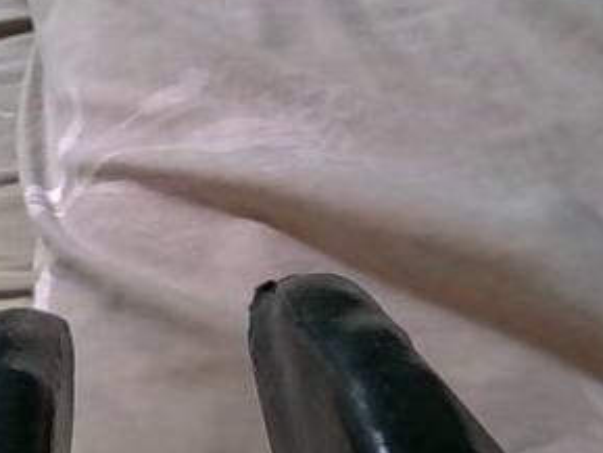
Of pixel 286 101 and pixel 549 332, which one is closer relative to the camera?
pixel 549 332

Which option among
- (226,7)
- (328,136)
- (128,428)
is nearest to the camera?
(128,428)

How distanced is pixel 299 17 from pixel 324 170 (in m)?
0.078

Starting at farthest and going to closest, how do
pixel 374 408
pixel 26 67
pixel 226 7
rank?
1. pixel 26 67
2. pixel 226 7
3. pixel 374 408

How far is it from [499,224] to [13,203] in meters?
0.262

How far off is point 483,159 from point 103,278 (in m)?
0.118

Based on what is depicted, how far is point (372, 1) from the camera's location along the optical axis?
0.313 metres

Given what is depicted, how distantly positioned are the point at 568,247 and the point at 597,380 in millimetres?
37

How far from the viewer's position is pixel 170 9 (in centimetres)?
32.4

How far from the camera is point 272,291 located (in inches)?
4.22

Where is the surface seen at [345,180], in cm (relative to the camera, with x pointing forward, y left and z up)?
(25.6, -1.2, 1.4)

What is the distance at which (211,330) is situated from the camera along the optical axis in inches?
8.78

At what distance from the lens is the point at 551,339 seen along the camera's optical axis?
0.220m

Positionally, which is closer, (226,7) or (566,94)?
(566,94)

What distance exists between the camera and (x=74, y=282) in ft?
0.803

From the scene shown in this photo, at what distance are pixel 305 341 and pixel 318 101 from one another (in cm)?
20.4

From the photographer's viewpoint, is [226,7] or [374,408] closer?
[374,408]

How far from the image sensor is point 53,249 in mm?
263

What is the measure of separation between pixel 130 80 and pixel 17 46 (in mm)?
219

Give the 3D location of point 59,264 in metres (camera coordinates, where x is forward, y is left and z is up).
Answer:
(0.254, 0.077, -0.012)

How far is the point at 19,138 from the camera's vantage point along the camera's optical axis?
0.422m

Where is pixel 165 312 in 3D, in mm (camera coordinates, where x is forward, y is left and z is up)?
(230, 38, -24)

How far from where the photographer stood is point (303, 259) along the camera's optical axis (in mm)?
241
